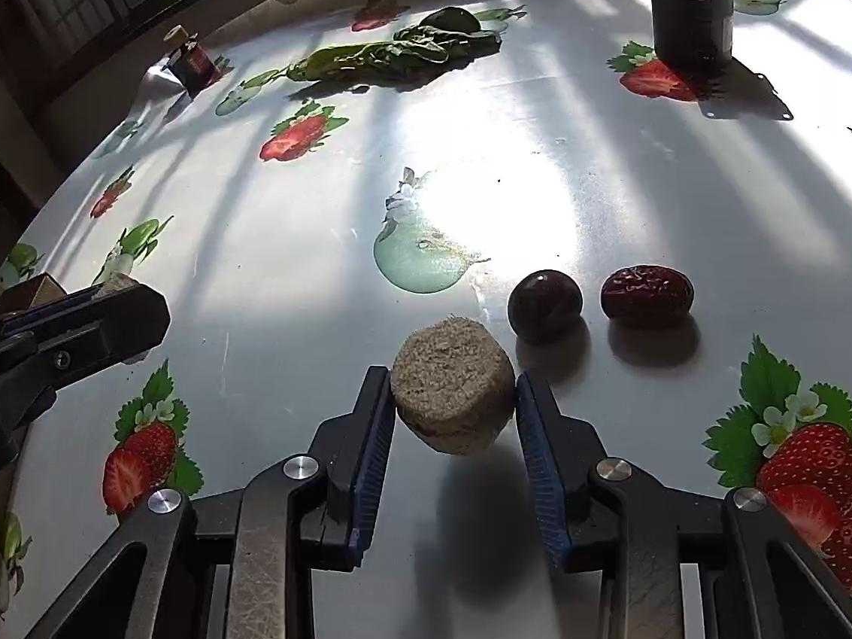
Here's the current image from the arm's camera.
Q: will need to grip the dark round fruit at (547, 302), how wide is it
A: About 2.7 cm.
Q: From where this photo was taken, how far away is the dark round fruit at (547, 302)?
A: Roughly 15.1 cm from the viewpoint.
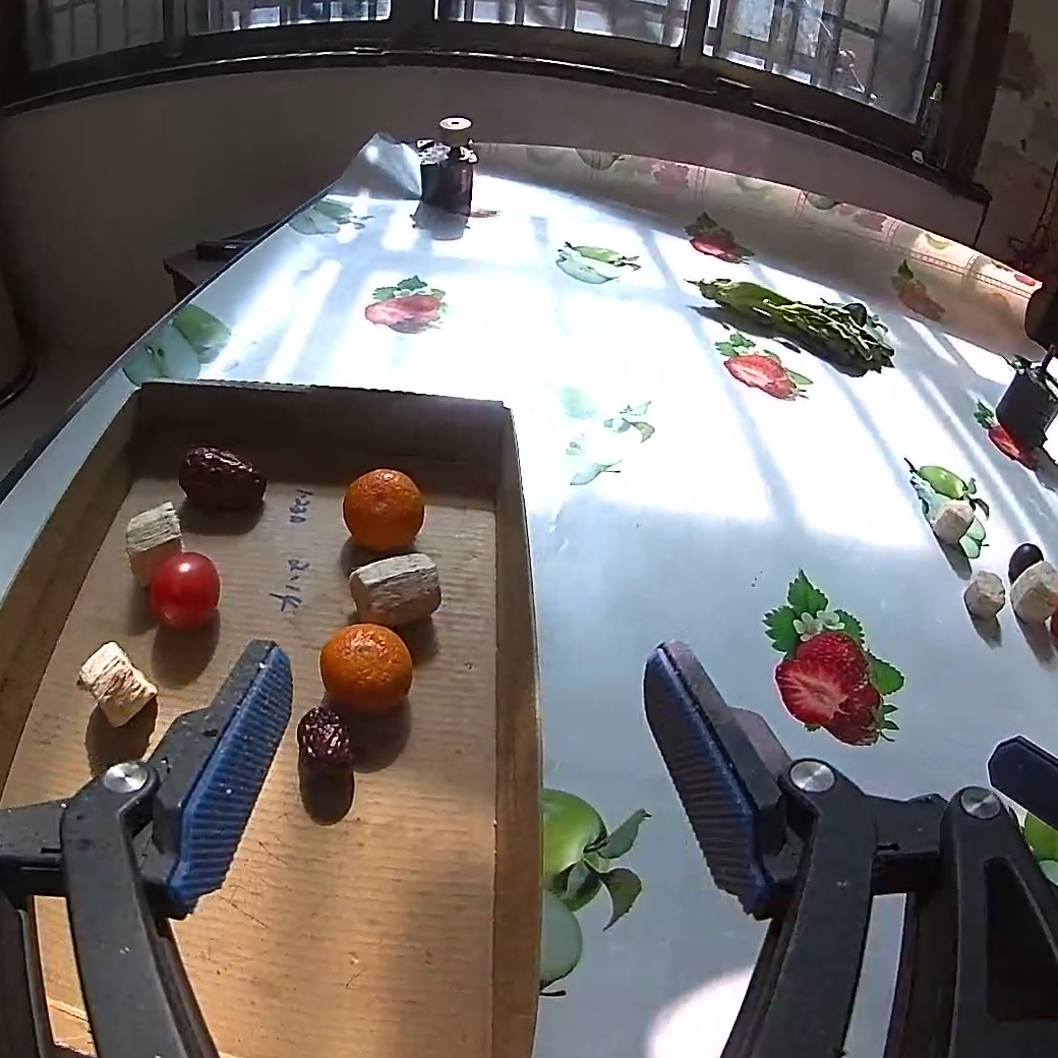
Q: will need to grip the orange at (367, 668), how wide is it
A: About 3.2 cm.
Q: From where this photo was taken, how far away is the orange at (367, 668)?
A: Roughly 20.7 cm from the viewpoint.
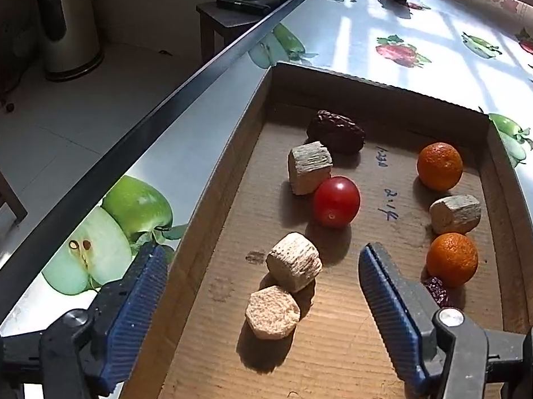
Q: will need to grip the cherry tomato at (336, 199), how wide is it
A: About 2.9 cm.
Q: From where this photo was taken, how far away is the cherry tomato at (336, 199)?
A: Roughly 19.7 cm from the viewpoint.
